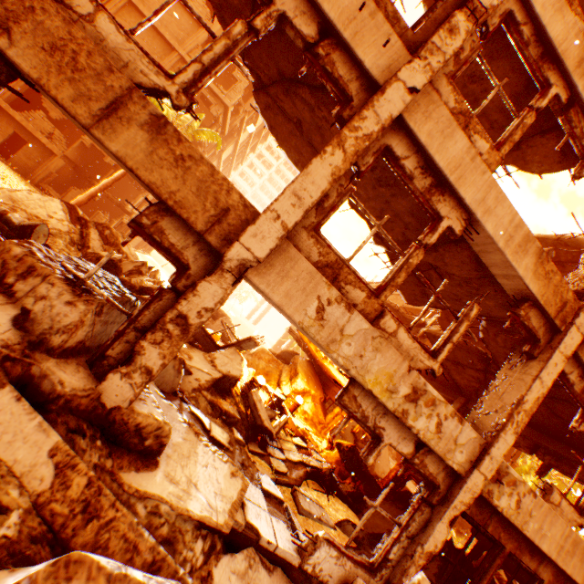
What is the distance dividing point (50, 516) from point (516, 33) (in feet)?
27.0

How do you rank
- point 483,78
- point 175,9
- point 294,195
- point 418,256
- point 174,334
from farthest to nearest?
point 175,9, point 483,78, point 418,256, point 294,195, point 174,334

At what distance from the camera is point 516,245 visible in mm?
4652

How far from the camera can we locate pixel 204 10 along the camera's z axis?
2406 cm

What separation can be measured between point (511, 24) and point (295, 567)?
8.64 meters

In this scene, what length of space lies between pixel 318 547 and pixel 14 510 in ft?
12.0

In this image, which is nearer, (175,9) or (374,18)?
(374,18)

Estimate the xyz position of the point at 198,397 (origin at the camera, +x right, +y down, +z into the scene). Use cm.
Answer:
(-218, 245, 680)

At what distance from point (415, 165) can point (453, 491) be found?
499cm

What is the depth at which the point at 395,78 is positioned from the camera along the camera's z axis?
378 cm

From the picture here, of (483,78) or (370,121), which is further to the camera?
(483,78)

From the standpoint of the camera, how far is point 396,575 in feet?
14.2

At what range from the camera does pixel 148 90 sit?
316cm

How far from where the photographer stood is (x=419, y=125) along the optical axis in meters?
4.01

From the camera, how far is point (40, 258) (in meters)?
3.09

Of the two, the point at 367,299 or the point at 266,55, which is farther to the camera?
the point at 266,55

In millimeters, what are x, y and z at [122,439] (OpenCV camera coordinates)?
(-1835, 1598, 3166)

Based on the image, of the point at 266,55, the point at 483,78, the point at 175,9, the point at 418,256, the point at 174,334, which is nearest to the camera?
the point at 174,334

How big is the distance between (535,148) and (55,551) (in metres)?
9.38

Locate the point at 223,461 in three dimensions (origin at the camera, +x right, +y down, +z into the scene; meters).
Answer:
(-1.00, 2.46, 4.25)

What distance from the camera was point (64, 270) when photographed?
322 cm

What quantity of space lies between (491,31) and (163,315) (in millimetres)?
6271

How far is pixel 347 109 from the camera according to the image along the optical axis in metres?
3.80
